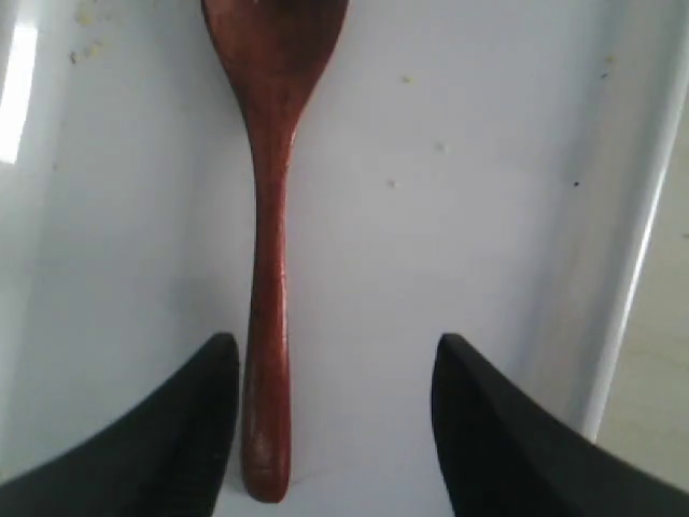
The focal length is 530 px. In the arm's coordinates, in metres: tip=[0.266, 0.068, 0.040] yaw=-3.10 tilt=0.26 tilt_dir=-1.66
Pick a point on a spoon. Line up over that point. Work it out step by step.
Spoon: at (270, 270)
Where the gripper would land: (333, 320)
Offset right in the picture ≈ -0.019 m
Offset up in the picture ≈ 0.018 m
Picture right, in the arm's axes = (cos(yaw), sin(yaw)) = (cos(-3.10), sin(-3.10)) = (-0.999, -0.042)
Picture up, in the arm's axes = (-sin(yaw), cos(yaw)) = (0.042, -0.999)
Move = offset right × picture right + offset up × picture up = -0.019 × (-0.999, -0.042) + 0.018 × (0.042, -0.999) = (0.020, -0.017) m
Target = tip + move = (0.266, 0.068) + (0.020, -0.017) = (0.286, 0.051) m
Length of the move = √(0.020² + (-0.017)²) = 0.026 m
Lined up already (within 0.02 m)? 0.026 ≥ 0.02, so no
